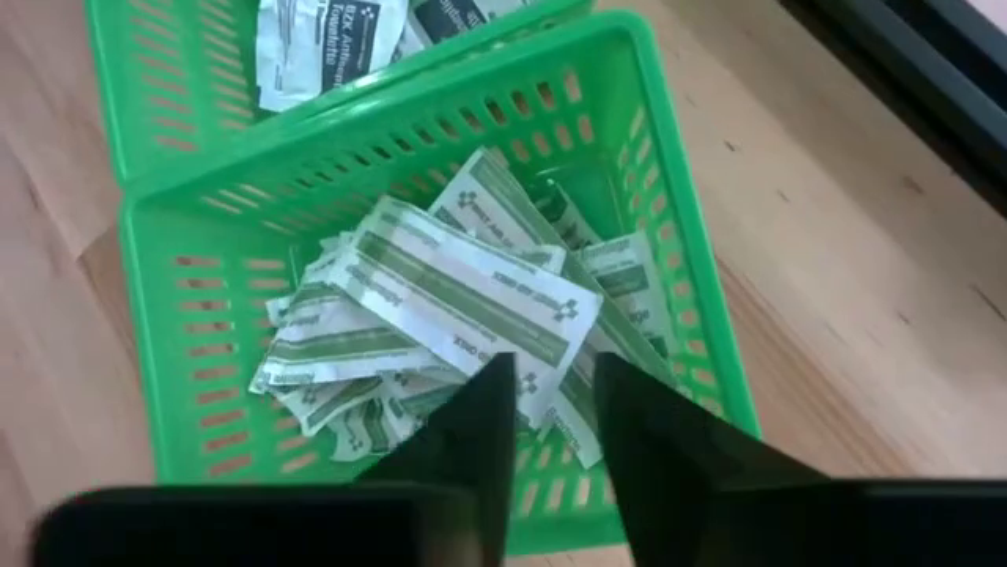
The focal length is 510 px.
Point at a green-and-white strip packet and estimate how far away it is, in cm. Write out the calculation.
Location: (477, 304)
Edge pixels: (433, 351), (489, 246)
Size in pixels = sqrt((489 - 433)**2 + (351 - 246)**2) = 119 px
True size ~ 3.1 cm
Depth = focal length * true size / size in pixels = 510 * 3.1 / 119 = 13.3 cm
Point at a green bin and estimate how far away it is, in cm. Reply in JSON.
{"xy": [557, 100], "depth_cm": 13.7}
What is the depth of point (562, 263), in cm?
13.4
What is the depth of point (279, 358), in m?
0.16
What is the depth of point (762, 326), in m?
0.15
